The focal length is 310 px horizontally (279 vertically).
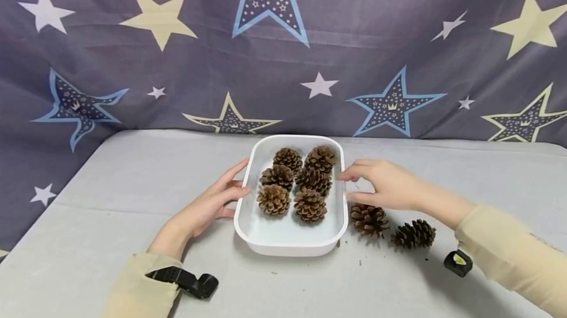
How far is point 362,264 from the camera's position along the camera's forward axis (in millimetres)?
458

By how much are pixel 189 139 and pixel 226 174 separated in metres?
0.223

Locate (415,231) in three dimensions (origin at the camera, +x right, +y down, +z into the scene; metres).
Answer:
(0.197, 0.120, 0.449)

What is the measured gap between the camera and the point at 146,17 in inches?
19.75

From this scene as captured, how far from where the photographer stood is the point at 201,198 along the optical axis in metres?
0.463

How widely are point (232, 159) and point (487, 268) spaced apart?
0.455 meters

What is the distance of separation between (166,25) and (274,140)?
283 mm

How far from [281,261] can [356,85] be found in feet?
1.151

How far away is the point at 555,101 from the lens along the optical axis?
21.26 inches

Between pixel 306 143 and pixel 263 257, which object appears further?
pixel 306 143

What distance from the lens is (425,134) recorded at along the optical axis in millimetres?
636

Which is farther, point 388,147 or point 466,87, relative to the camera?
point 388,147

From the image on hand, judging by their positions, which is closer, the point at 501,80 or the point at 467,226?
the point at 467,226

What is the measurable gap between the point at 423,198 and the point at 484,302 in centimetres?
19.4

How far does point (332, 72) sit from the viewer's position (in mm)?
504

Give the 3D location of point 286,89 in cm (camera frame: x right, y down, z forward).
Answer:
(0.5, -13.7, 54.4)

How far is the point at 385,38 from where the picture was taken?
1.464 feet

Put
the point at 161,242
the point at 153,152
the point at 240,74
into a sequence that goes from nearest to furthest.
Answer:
1. the point at 161,242
2. the point at 240,74
3. the point at 153,152

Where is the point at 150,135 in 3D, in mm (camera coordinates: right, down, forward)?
(-287, -60, 713)

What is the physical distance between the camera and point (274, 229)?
0.493m

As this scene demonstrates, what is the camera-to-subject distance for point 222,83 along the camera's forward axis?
0.568 metres

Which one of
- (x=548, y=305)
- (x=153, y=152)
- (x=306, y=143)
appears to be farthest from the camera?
(x=153, y=152)

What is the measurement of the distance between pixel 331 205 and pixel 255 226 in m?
0.133
